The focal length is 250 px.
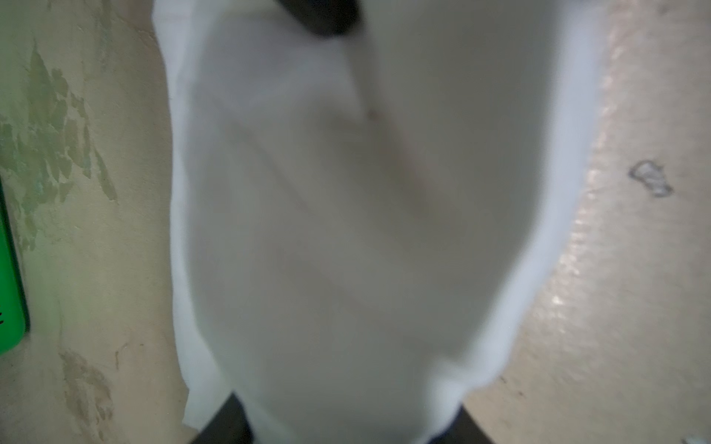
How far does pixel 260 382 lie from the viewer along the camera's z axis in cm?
7.3

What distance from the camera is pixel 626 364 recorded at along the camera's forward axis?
0.261 feet

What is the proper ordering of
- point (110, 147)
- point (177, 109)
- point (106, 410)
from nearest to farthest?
point (177, 109)
point (110, 147)
point (106, 410)

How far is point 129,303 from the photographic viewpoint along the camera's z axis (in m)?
0.172

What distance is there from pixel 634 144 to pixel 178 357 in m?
0.236

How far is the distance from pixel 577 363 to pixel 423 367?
53 millimetres

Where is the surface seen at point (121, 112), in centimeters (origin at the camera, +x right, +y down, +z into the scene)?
(-12.9, -5.5, 14.2)

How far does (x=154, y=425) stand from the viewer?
18.7 cm

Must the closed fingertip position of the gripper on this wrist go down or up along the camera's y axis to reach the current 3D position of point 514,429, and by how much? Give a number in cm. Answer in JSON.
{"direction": "down", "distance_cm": 2.5}

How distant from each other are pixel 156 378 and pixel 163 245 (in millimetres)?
99

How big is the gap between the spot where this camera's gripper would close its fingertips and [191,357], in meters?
0.119

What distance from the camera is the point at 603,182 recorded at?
0.244 ft

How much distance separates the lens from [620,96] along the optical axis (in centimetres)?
7.0

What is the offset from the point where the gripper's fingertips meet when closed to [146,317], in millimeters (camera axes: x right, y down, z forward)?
(-135, 13, 72)

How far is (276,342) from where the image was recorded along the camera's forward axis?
0.123 metres

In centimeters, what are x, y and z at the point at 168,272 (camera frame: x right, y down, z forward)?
(-10.7, 3.2, 14.9)

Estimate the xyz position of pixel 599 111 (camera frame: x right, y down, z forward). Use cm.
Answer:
(7.4, -2.9, 7.3)

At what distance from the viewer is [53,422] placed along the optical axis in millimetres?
259

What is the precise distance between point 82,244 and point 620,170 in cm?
29.3

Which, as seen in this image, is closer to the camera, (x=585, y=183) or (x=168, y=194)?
(x=585, y=183)

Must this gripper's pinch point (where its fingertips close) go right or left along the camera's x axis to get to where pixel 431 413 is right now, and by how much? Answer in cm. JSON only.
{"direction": "right", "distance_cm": 2.2}

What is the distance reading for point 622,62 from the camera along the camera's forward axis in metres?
0.069

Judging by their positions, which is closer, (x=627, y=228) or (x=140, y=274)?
(x=627, y=228)

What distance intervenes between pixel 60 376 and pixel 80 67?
26.5cm

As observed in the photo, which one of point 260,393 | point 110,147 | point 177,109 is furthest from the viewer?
point 110,147

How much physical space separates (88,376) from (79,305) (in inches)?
2.56
